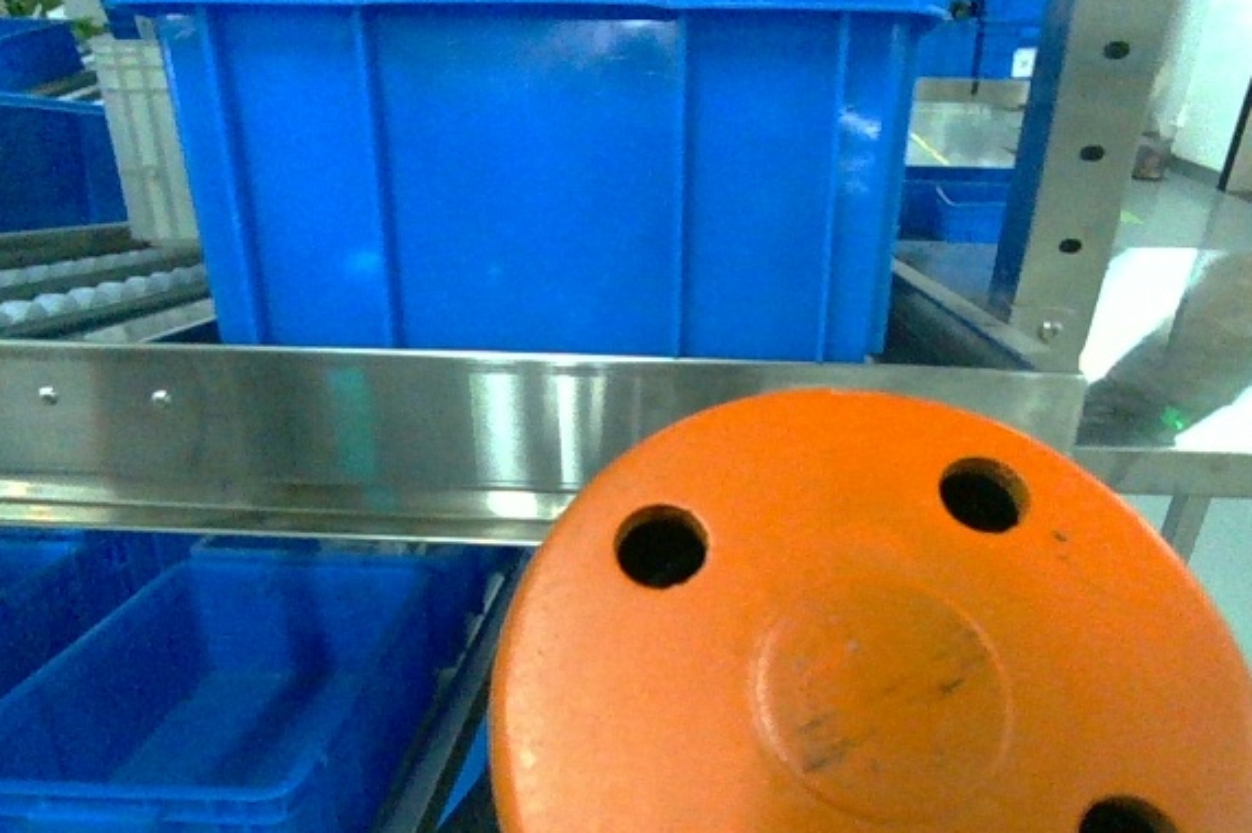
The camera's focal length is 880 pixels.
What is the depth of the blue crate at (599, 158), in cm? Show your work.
Physical size: about 31.7 cm
Opposite edges: (184, 147), (899, 166)
Apparent size = sqrt((899 - 184)^2 + (166 - 147)^2) = 715 px
Depth = focal length * physical size / apparent size = 880 * 31.7 / 715 = 39.0 cm
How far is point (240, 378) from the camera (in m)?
0.410
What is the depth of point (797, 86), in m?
0.363
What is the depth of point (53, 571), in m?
1.077
